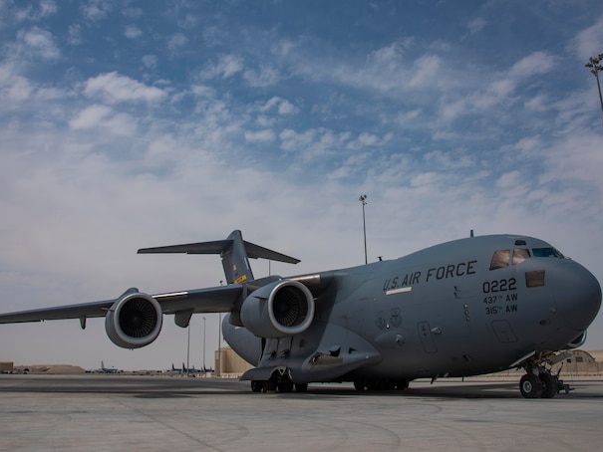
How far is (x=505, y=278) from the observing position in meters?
13.0

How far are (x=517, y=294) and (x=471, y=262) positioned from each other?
143 centimetres

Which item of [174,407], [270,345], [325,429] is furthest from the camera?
[270,345]

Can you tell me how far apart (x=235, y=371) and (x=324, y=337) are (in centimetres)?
4864

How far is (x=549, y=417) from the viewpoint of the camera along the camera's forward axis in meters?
7.83

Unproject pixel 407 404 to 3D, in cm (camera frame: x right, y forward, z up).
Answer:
(195, 1117, -332)

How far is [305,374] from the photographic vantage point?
1766 centimetres

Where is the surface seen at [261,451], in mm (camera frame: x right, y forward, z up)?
(-330, 4964, -1866)

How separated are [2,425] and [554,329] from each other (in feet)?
32.9

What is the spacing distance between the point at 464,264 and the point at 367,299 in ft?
11.6

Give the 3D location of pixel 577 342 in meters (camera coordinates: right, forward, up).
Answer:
(6.54, 14.37, -2.78)

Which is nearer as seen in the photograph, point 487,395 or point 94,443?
point 94,443

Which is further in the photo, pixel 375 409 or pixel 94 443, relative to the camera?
pixel 375 409

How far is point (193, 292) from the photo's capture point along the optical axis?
18.4 metres

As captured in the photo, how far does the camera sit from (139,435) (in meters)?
6.17

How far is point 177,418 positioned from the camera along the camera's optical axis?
27.2ft

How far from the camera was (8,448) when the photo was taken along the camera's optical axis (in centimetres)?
517

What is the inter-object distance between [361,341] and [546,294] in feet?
19.3

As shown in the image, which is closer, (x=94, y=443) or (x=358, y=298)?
(x=94, y=443)

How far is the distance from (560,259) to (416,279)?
11.8ft

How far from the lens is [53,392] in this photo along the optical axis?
17666 millimetres

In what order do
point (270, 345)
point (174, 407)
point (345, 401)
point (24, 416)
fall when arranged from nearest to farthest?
point (24, 416), point (174, 407), point (345, 401), point (270, 345)

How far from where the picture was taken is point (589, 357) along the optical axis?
4897cm
